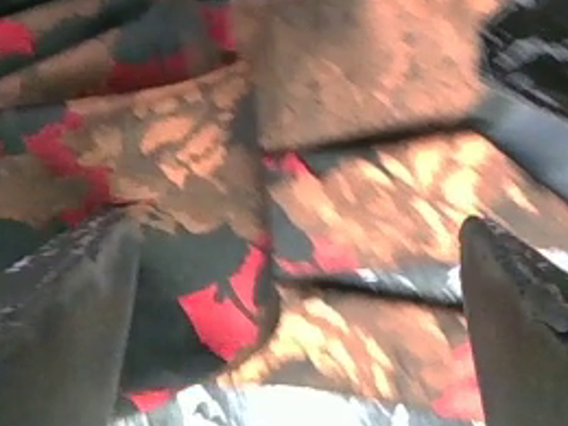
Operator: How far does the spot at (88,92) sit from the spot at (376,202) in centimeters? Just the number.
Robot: 8.2
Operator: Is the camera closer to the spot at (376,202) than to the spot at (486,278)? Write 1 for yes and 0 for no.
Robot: 0
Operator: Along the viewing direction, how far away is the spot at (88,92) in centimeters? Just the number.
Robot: 13.7
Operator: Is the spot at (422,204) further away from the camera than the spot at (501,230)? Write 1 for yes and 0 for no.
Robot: 1
